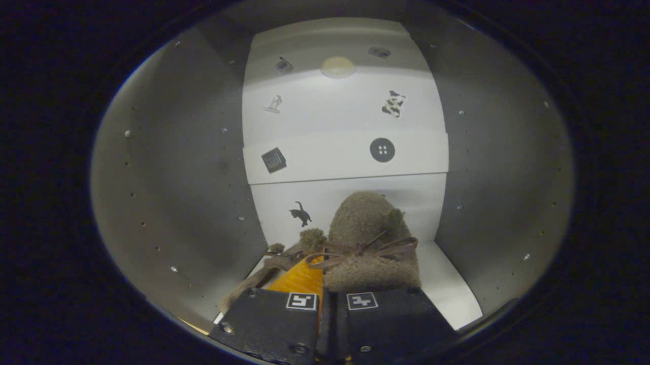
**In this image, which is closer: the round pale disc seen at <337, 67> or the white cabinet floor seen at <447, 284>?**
The white cabinet floor

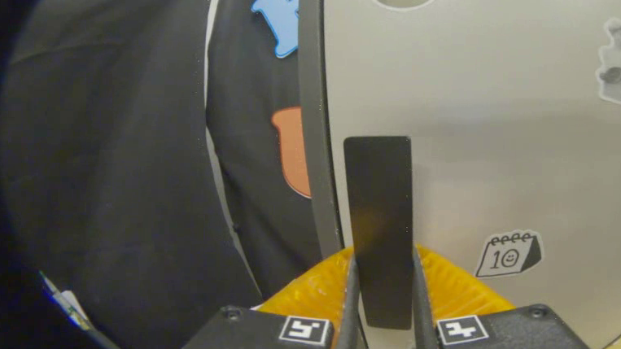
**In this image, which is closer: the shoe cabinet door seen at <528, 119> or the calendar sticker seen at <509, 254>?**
The shoe cabinet door

